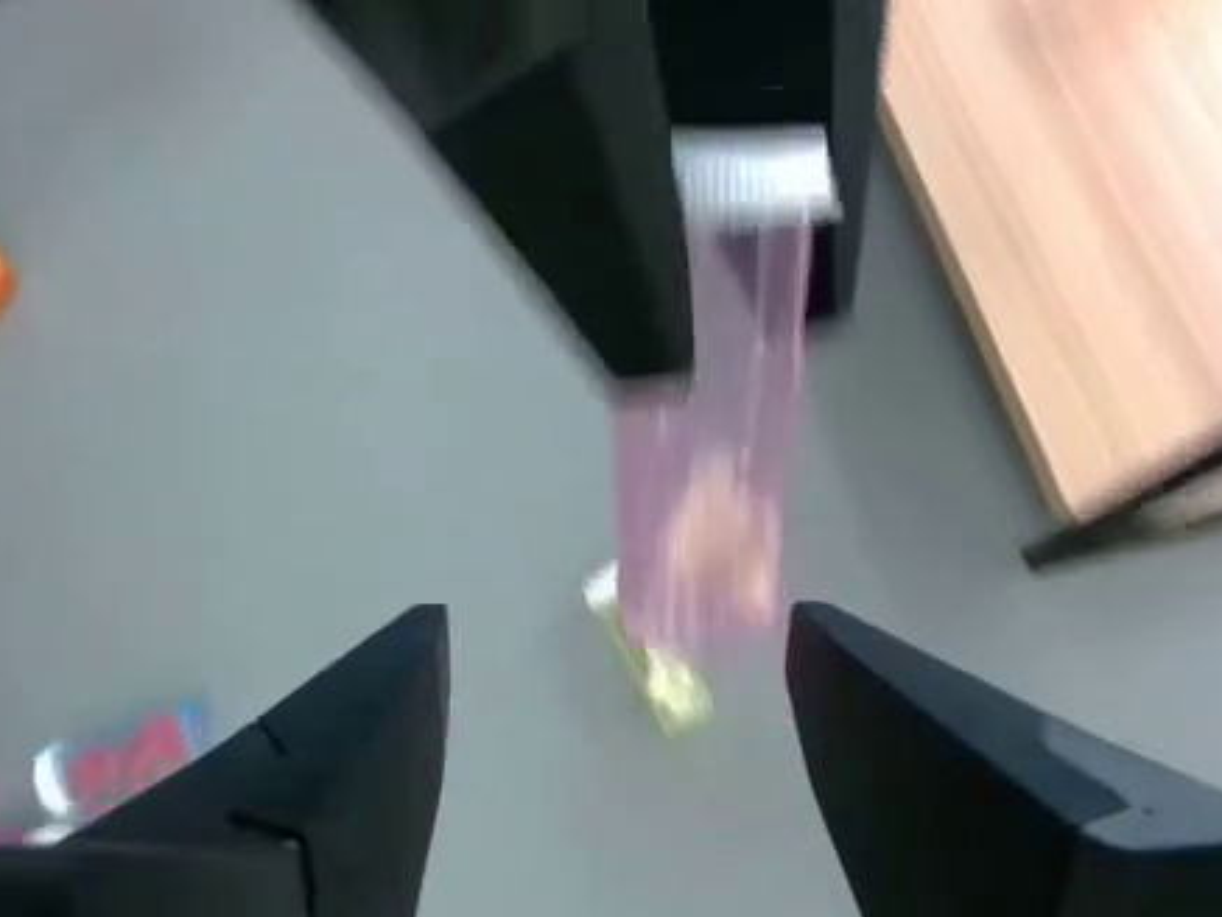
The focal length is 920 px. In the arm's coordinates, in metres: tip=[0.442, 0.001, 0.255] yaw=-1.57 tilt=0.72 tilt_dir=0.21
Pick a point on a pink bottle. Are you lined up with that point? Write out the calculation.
Pink bottle: at (720, 420)
Where the gripper would land if lowered straight down: (700, 767)
Error right in the image ≈ 0.011 m
Error up in the image ≈ 0.025 m
Image right, in the arm's axes = (cos(yaw), sin(yaw)) = (cos(-1.57), sin(-1.57)) = (0.001, -1.000)
Image up, in the arm's axes = (-sin(yaw), cos(yaw)) = (1.000, 0.001)
Move = error right × image right + error up × image up = 0.011 × (0.001, -1.000) + 0.025 × (1.000, 0.001) = (0.025, -0.011) m
Target = tip + move = (0.442, 0.001) + (0.025, -0.011) = (0.467, -0.010) m
Distance to move = √(0.025² + (-0.011)²) = 0.027 m
Lined up (within 0.02 m)? 0.027 ≥ 0.02, so no
